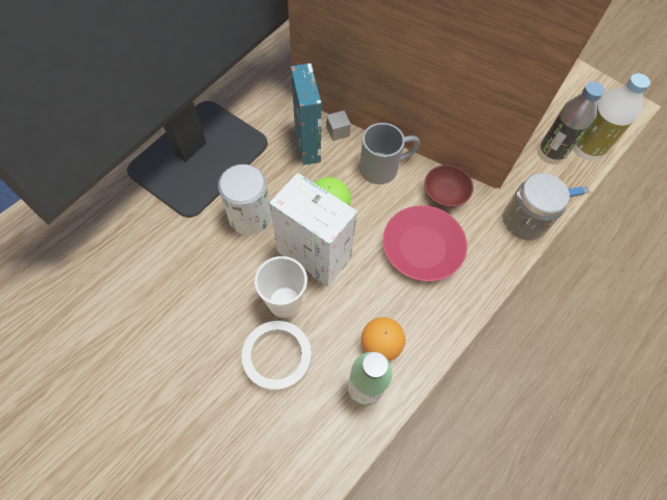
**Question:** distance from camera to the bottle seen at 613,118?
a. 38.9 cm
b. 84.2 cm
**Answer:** b.

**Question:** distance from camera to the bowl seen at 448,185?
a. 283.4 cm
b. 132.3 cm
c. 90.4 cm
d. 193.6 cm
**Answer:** c.

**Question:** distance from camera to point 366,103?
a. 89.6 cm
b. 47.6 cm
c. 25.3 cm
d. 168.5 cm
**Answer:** a.

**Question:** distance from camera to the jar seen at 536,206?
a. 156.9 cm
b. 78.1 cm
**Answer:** b.

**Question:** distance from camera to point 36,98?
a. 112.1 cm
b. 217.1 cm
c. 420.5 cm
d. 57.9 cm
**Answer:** d.

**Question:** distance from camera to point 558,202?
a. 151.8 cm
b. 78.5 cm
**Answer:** b.

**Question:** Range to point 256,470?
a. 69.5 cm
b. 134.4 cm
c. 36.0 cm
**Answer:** a.

